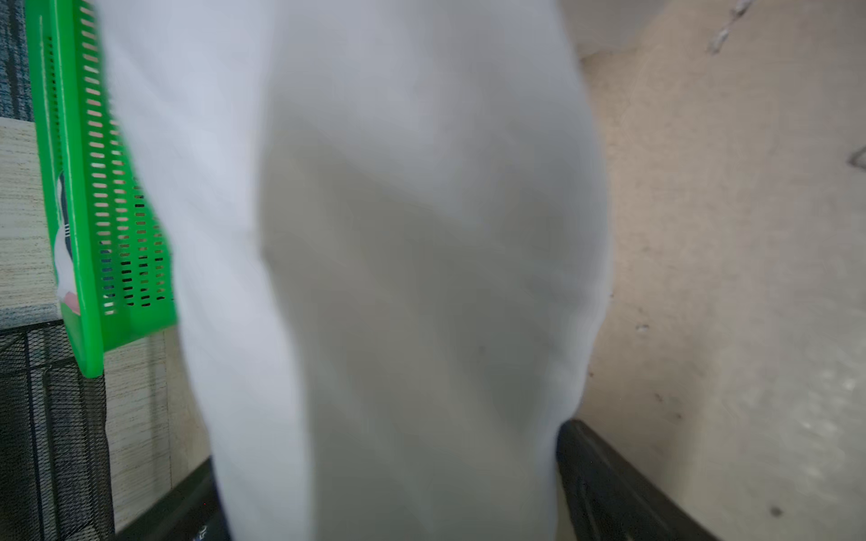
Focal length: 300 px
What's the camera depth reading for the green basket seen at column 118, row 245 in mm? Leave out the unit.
252
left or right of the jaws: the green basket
left
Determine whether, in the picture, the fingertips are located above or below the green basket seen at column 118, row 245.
below
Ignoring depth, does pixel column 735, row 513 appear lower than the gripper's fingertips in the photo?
yes
